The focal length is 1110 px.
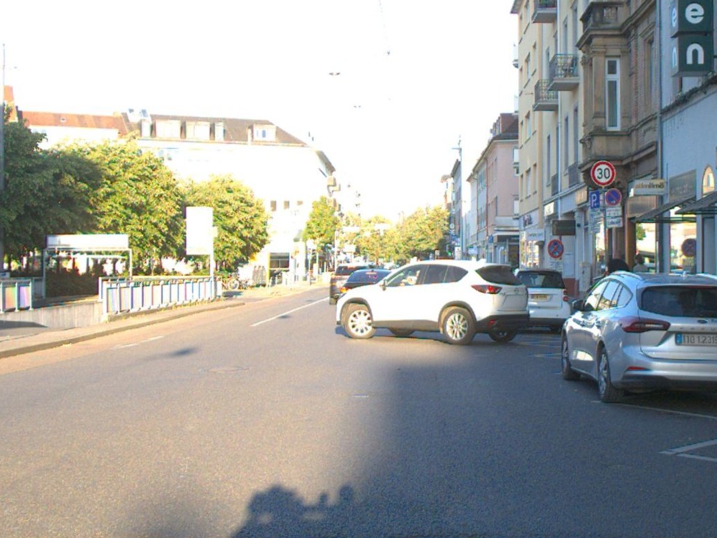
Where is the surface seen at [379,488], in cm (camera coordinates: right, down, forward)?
(14, 141, 755)

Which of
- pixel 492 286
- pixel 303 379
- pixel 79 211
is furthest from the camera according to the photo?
pixel 79 211

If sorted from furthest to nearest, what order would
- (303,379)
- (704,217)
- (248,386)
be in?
(704,217) > (303,379) > (248,386)

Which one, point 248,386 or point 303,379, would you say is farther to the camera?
point 303,379

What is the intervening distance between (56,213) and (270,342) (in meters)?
32.5

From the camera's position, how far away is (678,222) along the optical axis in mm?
27544

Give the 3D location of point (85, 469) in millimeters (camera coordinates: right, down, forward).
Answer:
(-1983, 1388, 8261)

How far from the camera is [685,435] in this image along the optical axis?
9.99m

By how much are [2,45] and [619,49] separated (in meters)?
29.0

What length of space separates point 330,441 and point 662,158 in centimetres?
2147

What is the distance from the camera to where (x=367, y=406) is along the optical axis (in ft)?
39.7

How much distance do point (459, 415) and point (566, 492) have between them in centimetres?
376

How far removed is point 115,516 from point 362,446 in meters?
2.96

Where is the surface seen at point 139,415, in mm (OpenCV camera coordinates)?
(-2213, 1409, 11459)

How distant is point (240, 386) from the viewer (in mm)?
14081

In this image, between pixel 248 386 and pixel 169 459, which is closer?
pixel 169 459

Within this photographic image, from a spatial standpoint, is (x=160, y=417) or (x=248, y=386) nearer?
(x=160, y=417)

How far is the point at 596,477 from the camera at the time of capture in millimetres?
7961

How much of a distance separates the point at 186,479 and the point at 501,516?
2427mm

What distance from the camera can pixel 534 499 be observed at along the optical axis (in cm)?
717

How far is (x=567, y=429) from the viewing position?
33.8 feet

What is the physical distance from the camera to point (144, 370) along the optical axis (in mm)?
16790

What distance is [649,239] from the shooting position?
109 feet
